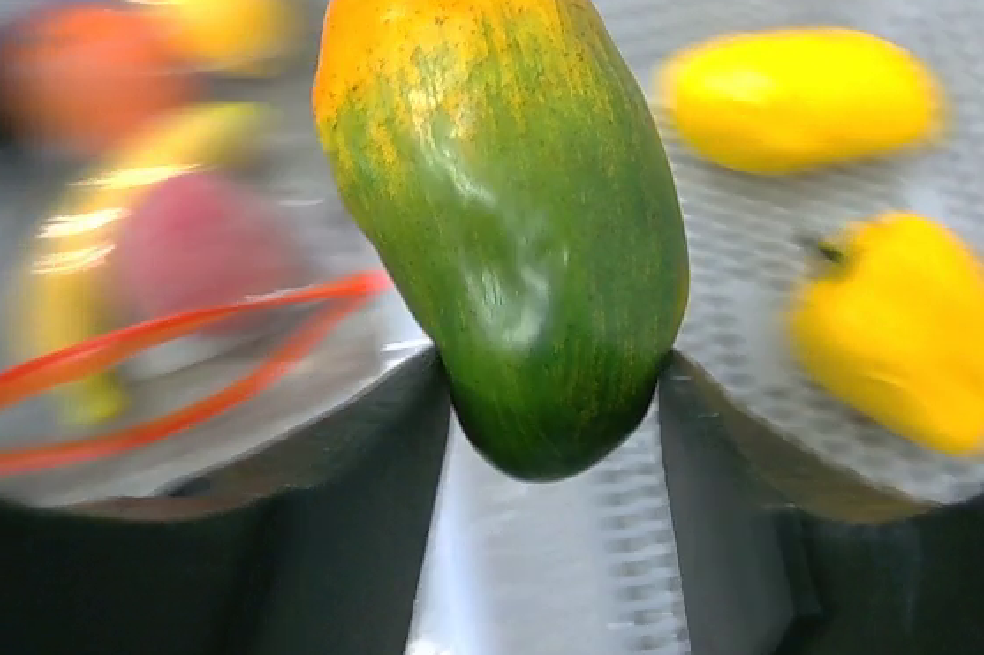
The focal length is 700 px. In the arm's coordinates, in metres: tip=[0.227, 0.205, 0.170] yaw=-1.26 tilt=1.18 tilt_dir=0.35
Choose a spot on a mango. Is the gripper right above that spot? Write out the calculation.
Mango: at (511, 196)
Going straight down, the gripper lands at: (552, 366)
Error right in the picture: about 0.000 m
Error up in the picture: about 0.019 m
Picture right, in the arm's axes = (cos(yaw), sin(yaw)) = (cos(-1.26), sin(-1.26)) = (0.306, -0.952)
Picture up, in the arm's axes = (-sin(yaw), cos(yaw)) = (0.952, 0.306)
Move = error right * picture right + error up * picture up = 0.000 * (0.306, -0.952) + 0.019 * (0.952, 0.306) = (0.018, 0.006) m
Target = tip + move = (0.227, 0.205) + (0.018, 0.006) = (0.245, 0.211) m
Length of the move = sqrt(0.018^2 + 0.006^2) = 0.019 m
Lined up (within 0.02 m)? 0.019 < 0.02, so yes
